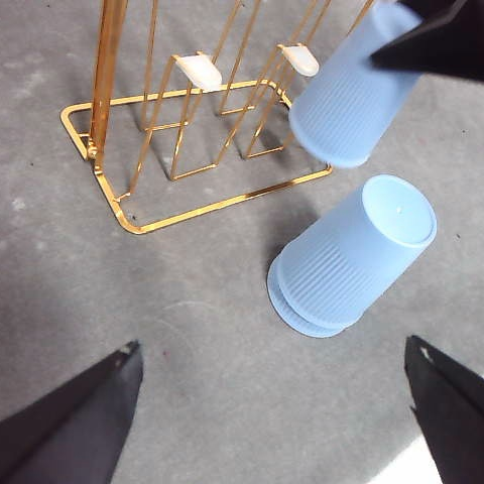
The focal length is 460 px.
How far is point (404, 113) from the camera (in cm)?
58.3
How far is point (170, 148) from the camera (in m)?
0.408
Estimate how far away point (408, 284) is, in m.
0.444
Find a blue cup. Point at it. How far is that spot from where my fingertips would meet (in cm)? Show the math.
Where the fingertips would meet: pixel (278, 352), depth ≈ 12.3 cm
Blue cup: pixel (333, 271), depth ≈ 31.3 cm
Forward = object depth − fingertip depth = 31.3 − 12.3 = 19.0 cm
Right of the fingertips ≈ 3.9 cm
Down from the fingertips ≈ -1.0 cm
Total distance = √(forward² + right² + down²) = √(19.0² + 3.9² + (-1.0)²) = 19.4 cm
